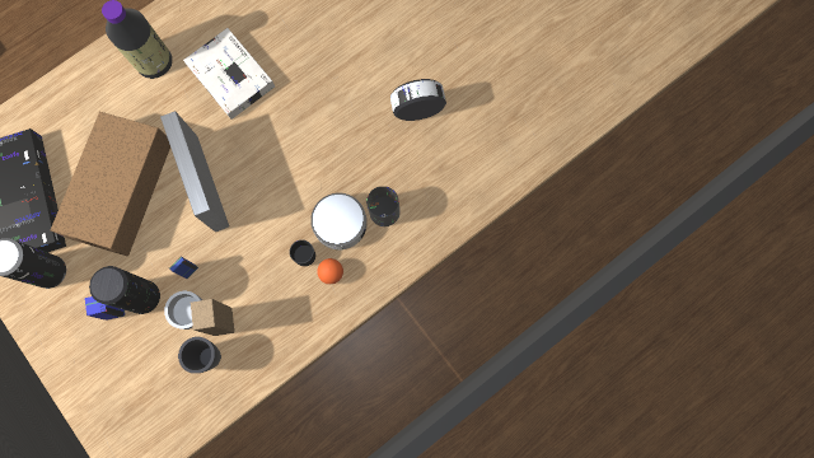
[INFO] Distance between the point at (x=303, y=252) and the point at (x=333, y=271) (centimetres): 7.2
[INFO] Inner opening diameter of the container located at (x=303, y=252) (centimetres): 3.5
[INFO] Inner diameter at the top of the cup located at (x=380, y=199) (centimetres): 4.7
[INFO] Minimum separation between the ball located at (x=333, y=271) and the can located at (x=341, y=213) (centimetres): 1.8
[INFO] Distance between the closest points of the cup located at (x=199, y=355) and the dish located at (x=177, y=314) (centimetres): 2.9
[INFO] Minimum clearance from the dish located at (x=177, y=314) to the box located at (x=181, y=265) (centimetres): 2.2
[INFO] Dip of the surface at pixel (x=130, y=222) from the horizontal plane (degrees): 90
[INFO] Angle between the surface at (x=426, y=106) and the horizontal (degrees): 89
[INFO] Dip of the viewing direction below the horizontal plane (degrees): 77
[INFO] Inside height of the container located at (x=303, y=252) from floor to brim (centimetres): 3.0
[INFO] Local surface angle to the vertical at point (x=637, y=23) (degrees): 90
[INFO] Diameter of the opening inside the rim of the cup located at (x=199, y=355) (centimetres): 4.3
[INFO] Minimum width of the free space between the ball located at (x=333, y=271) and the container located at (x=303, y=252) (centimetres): 1.3
